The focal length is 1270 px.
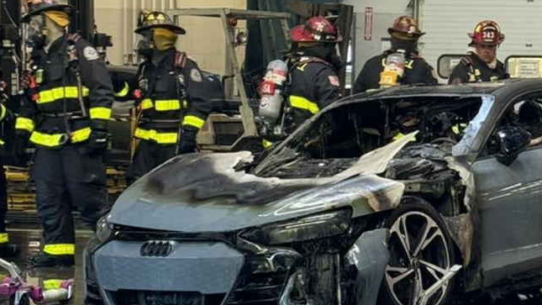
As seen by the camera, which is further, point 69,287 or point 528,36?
point 528,36

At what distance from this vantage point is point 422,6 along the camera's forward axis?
19.9 m

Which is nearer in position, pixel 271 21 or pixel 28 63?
pixel 28 63

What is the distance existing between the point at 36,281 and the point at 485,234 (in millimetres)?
3531

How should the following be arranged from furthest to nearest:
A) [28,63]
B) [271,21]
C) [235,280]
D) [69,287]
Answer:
[271,21] → [28,63] → [69,287] → [235,280]

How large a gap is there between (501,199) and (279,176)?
1.27m

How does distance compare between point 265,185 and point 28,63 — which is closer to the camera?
point 265,185

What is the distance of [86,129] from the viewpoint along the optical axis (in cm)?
942

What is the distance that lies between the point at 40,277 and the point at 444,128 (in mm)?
3331

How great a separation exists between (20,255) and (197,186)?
12.7ft

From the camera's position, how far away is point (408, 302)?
6760 mm

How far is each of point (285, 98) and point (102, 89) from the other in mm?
1529

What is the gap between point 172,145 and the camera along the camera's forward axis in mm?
10417

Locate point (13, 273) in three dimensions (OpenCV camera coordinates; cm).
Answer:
(-159, 75, 799)

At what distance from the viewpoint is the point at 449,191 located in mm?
6888

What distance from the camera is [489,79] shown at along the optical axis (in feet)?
36.0

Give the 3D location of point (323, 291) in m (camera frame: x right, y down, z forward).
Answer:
(0.27, 0.70, 6.46)

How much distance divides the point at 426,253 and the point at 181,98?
157 inches

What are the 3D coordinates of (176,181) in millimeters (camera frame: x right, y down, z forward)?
(-528, 165, 7186)

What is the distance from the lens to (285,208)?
650 centimetres

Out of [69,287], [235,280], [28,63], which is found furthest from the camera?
[28,63]

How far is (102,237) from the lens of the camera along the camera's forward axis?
7.03m

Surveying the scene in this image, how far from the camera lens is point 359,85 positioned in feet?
38.1
